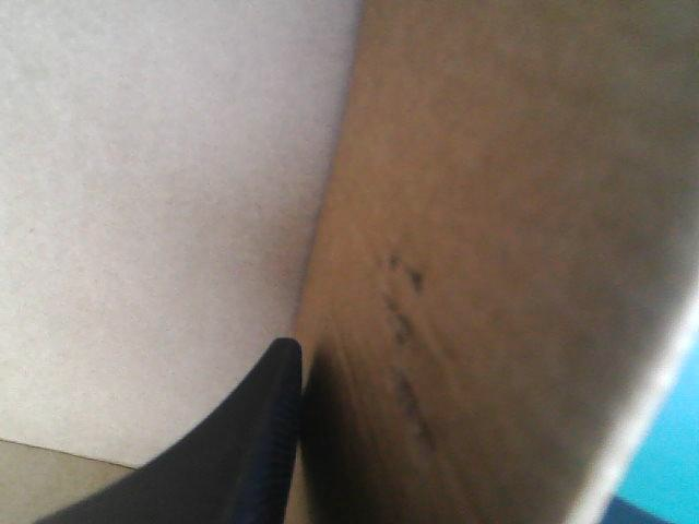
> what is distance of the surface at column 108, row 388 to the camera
0.17 meters
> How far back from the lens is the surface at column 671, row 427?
0.17 meters
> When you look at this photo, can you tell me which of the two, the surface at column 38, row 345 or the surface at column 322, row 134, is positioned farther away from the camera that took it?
The surface at column 38, row 345
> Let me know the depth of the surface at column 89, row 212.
0.15 meters
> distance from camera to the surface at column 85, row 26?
0.14 meters
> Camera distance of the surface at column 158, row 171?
0.15 meters
